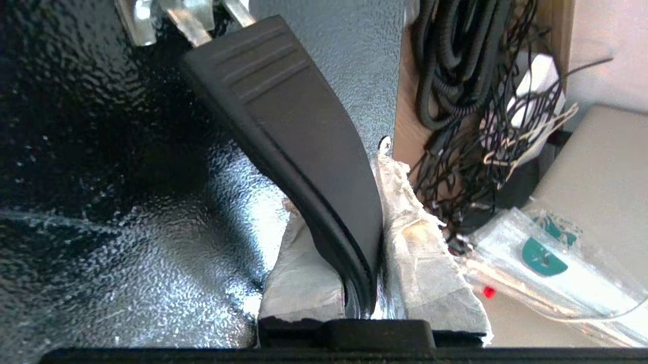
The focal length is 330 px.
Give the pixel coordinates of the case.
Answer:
(101,151)

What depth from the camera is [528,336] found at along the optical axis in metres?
0.75
